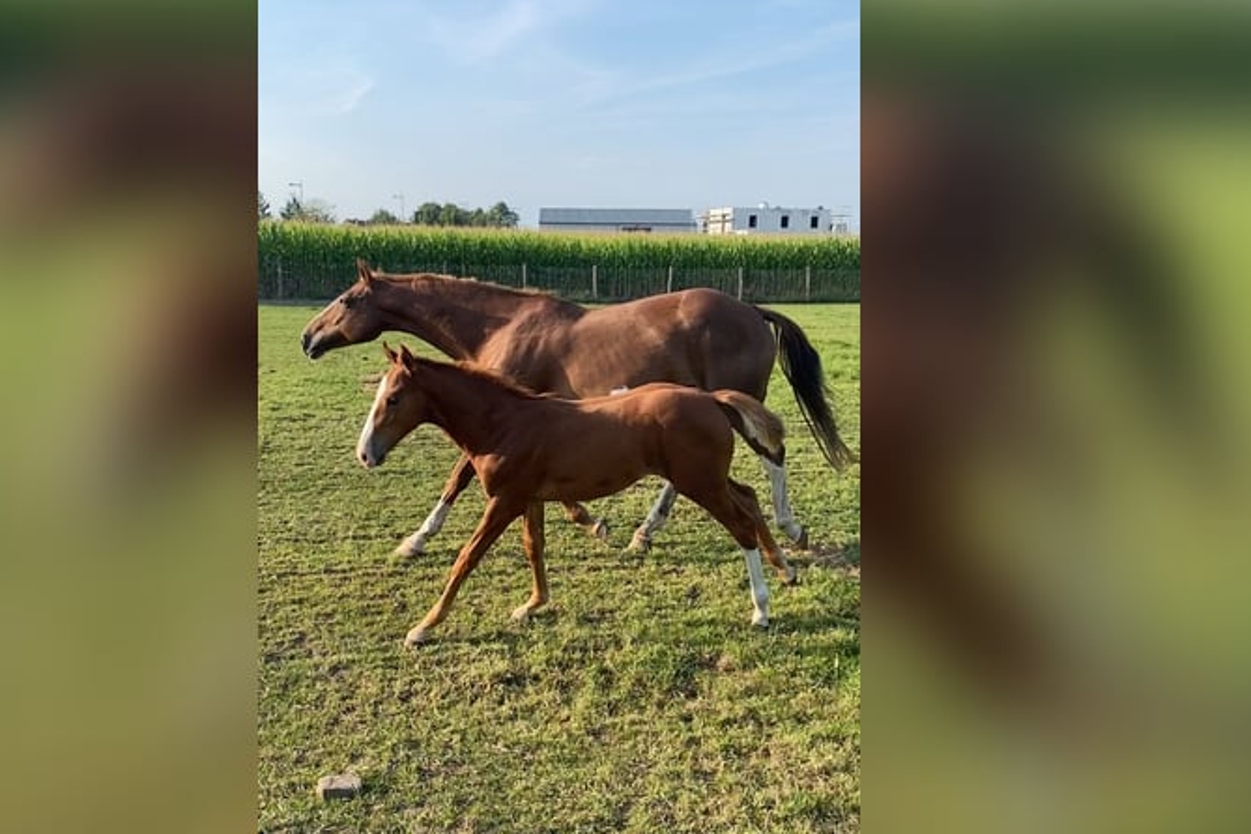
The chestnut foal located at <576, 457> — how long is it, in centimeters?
about 174.4 centimeters
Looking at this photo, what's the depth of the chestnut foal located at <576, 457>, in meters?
about 4.207 meters
